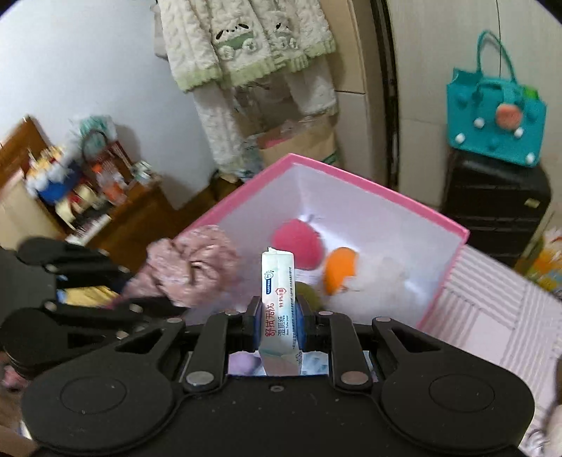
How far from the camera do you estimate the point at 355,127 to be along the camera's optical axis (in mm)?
1046

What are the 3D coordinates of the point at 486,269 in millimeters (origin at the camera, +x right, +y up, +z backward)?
(258, -31, -244)

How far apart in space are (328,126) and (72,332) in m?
1.091

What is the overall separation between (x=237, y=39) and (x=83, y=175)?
813 millimetres

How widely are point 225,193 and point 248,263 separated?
1.334 m

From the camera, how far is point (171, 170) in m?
1.303

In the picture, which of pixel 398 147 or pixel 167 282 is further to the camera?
pixel 398 147

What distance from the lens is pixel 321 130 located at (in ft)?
3.186

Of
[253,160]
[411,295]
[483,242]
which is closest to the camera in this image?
[411,295]

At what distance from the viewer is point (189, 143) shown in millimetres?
1302

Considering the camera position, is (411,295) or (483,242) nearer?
(411,295)

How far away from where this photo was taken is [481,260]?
0.253 metres

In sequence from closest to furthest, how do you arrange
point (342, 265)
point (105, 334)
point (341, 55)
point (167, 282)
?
point (105, 334) < point (167, 282) < point (342, 265) < point (341, 55)

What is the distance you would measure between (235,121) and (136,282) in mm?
754

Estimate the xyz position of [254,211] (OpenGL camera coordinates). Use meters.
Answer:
(-0.024, 0.037, -0.286)

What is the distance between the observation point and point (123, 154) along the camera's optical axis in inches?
38.43

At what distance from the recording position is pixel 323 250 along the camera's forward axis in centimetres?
30.2

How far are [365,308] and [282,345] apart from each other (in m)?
0.127

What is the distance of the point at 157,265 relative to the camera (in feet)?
0.615

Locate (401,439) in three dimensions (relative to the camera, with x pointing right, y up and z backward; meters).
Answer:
(0.025, -0.038, -0.036)

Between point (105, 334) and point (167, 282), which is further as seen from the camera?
point (167, 282)

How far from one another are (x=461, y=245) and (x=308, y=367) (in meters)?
0.169

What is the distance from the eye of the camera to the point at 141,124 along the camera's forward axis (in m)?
1.069
